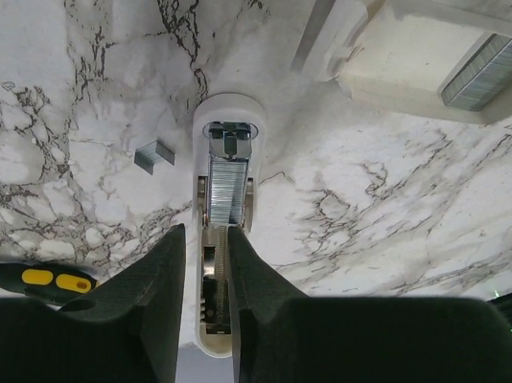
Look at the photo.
Estimate the distance between the camera and the yellow-and-black tool handle at (53, 282). (Unit: inches)
Answer:
9.8 inches
Lateral offset, tool tip to the yellow-and-black tool handle at (53, 282) (inches)?
Answer:
4.2 inches left
